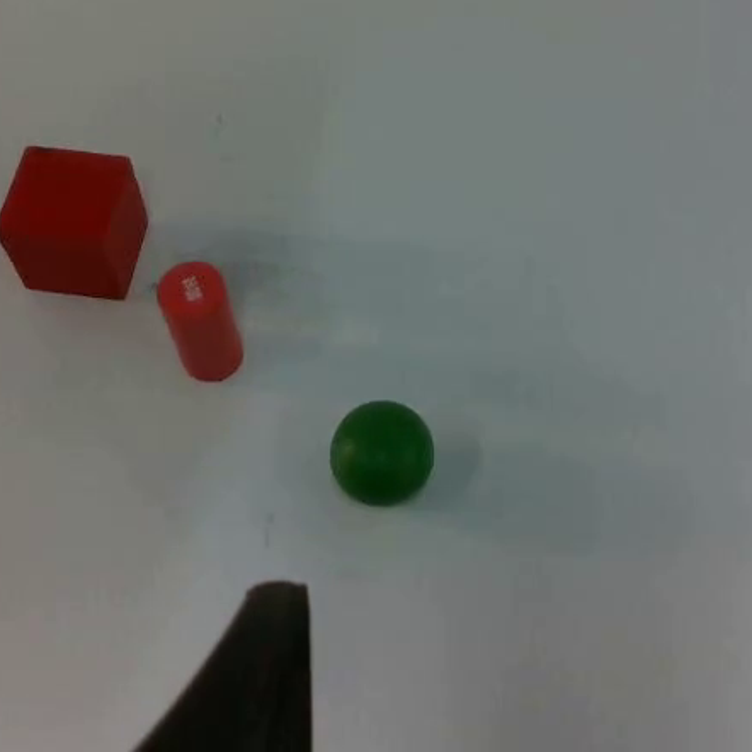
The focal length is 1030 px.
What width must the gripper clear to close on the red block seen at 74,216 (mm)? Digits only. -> 68
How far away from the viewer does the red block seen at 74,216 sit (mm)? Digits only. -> 452
